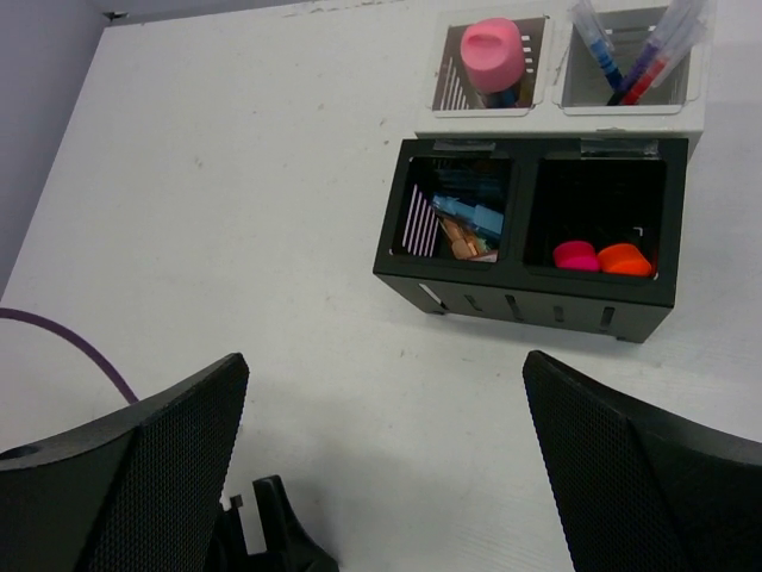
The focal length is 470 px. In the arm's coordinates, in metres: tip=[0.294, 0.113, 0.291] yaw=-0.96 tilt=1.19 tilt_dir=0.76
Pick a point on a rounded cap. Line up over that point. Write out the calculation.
Rounded cap: at (492, 54)
Going straight down, the gripper lands at: (507, 401)
Error right in the image ≈ 0.026 m (measured parallel to the ground, though from here the point appears left of the landing spot)
Error up in the image ≈ 0.222 m
Image right, in the arm's axes = (cos(yaw), sin(yaw)) = (cos(-0.96), sin(-0.96)) = (0.574, -0.819)
Image up, in the arm's axes = (-sin(yaw), cos(yaw)) = (0.819, 0.574)
Move = error right · image right + error up · image up = 0.026 · (0.574, -0.819) + 0.222 · (0.819, 0.574) = (0.197, 0.106) m
Target = tip + move = (0.294, 0.113) + (0.197, 0.106) = (0.491, 0.219) m
Distance to move = √(0.197² + 0.106²) = 0.224 m
Lined up to begin with (within 0.02 m)? 0.224 ≥ 0.02, so no
